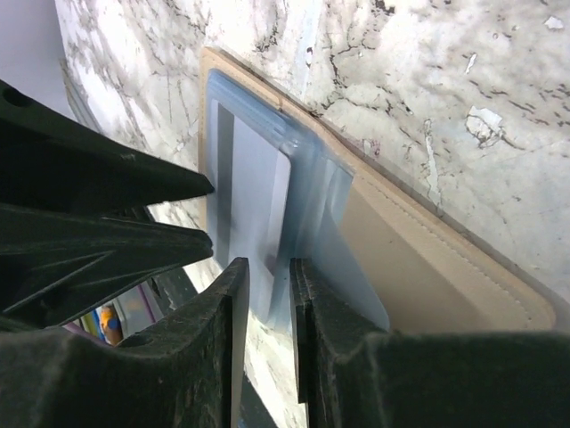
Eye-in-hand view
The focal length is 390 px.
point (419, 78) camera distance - 91 mm
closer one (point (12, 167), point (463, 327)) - Point (463, 327)
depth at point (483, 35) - 77 mm
